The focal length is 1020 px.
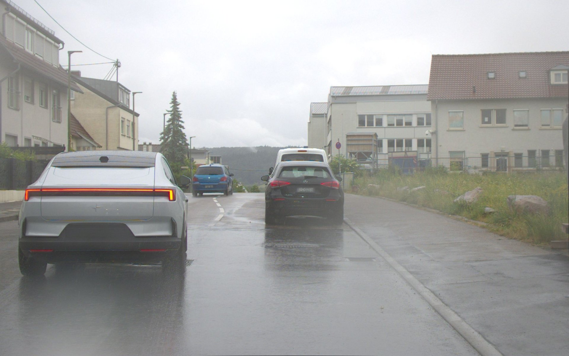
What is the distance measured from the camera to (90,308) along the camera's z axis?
11.1 m

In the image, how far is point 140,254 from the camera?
11.3 m

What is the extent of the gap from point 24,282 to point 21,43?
39800mm

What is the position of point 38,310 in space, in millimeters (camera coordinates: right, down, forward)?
(-2713, 1503, 11309)

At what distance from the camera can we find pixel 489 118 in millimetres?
77839

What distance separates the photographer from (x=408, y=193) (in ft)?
121

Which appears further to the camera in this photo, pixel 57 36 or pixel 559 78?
pixel 559 78

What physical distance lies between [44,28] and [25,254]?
1719 inches

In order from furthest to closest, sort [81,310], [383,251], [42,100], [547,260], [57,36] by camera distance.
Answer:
[57,36], [42,100], [383,251], [547,260], [81,310]

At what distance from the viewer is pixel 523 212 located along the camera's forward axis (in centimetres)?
1870

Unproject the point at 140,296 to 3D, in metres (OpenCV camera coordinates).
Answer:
(-1.56, 1.33, 11.15)

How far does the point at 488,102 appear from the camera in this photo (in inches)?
3064

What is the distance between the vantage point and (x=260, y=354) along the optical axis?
7812 millimetres

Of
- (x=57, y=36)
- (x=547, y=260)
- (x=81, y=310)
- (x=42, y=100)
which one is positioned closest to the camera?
(x=81, y=310)

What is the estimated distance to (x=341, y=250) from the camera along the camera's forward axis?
2239cm

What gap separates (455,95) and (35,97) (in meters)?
36.5

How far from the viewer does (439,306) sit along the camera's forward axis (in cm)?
1029

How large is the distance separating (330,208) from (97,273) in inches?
459

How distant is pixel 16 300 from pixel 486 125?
69.7 m

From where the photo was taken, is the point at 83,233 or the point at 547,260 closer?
the point at 83,233

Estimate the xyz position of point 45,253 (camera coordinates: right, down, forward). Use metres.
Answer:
(-2.63, 0.87, 11.26)

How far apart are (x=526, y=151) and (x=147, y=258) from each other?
68.9 meters

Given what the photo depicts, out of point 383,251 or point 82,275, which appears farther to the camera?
point 383,251
